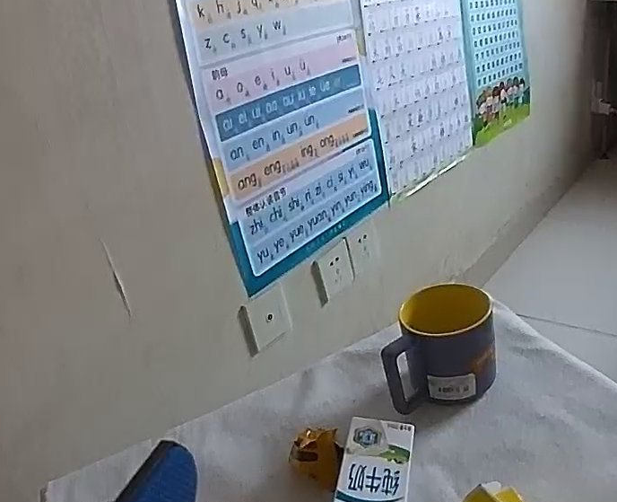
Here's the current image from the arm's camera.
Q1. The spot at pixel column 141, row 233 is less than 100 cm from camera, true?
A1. yes

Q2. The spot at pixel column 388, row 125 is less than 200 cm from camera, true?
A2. yes

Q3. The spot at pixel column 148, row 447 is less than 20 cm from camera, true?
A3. no

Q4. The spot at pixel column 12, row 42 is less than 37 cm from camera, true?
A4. no

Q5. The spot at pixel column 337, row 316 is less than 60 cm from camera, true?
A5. no

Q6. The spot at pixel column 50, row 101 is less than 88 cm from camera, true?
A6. yes

